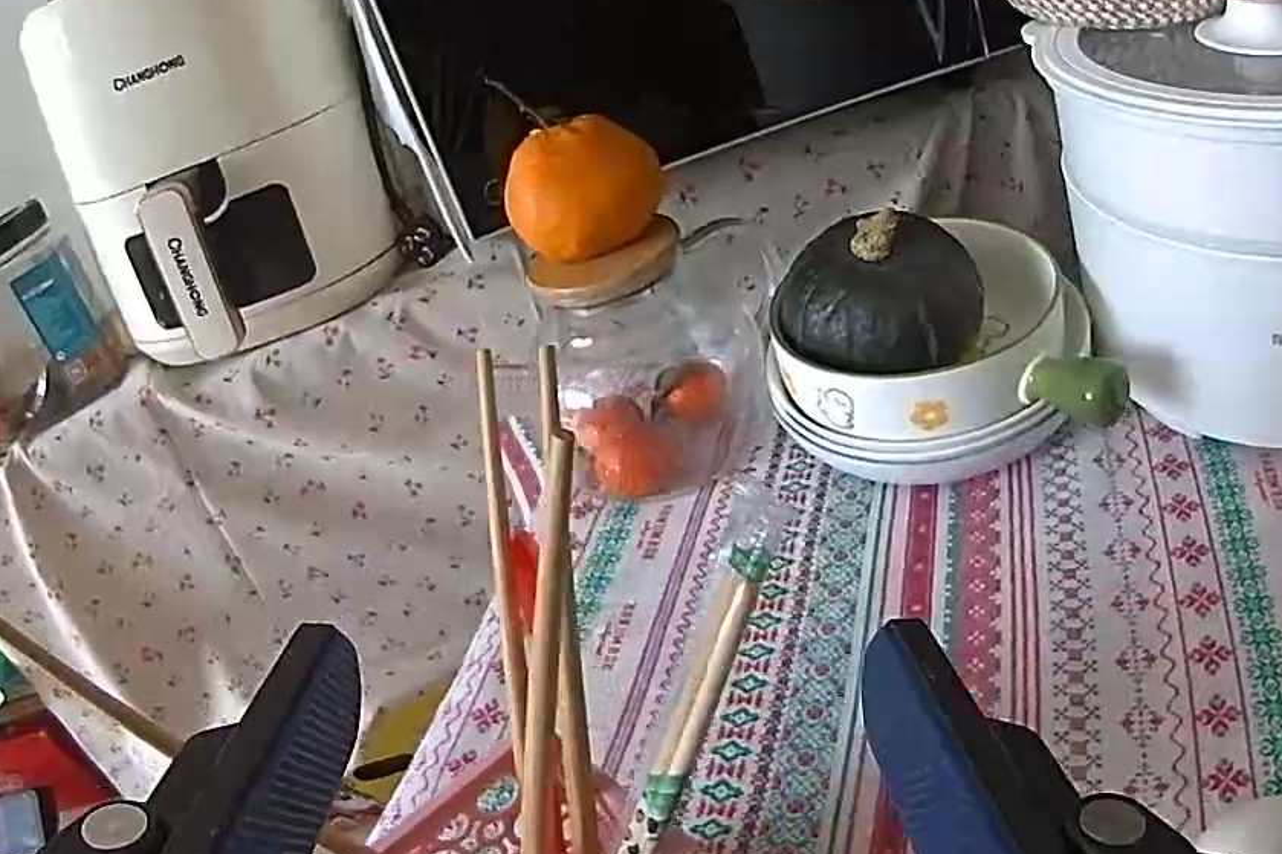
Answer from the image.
Prompt: To grasp the dark squash at pixel 885,297, what opening width is needed? [centimetres]
Response: 10.0 cm

Prompt: Given the dark squash at pixel 885,297 and the white Royalstar cooker at pixel 1259,165, return the one farther from the camera.
Response: The dark squash

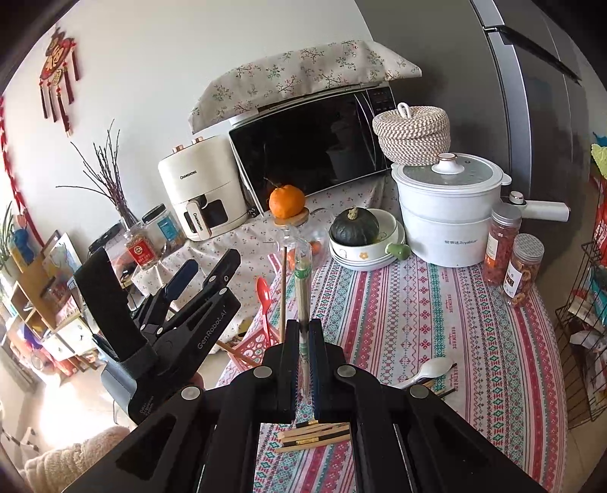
Prompt: Given the green squash at pixel 355,226 and the white electric pot at pixel 447,199, return the one farther from the camera.
Response: The green squash

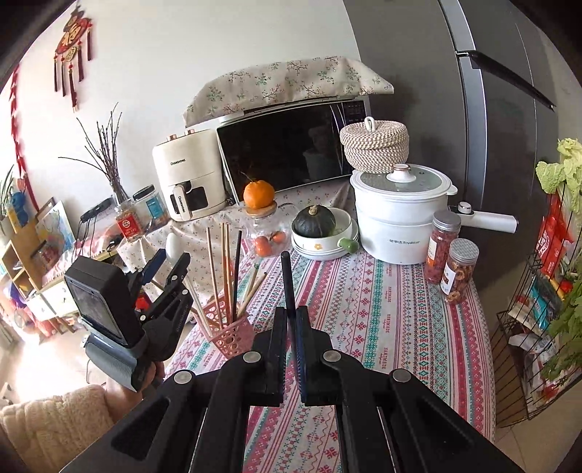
Prompt: Given the green squash at pixel 316,221 and the white Royalstar pot at pixel 397,204, return the one farther from the camera.
Response: The green squash

